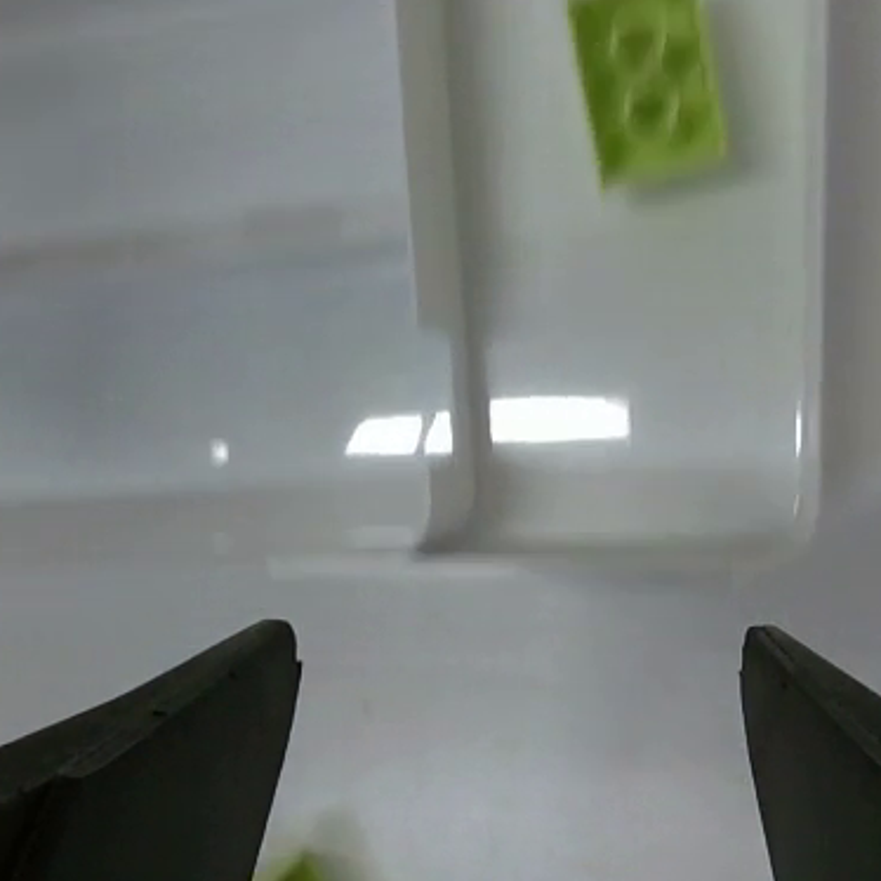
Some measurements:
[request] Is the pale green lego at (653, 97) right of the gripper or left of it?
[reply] right
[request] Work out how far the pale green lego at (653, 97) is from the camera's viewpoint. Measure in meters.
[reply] 0.217
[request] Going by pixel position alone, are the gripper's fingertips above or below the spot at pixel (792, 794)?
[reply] above
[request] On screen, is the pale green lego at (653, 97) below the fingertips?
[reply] no
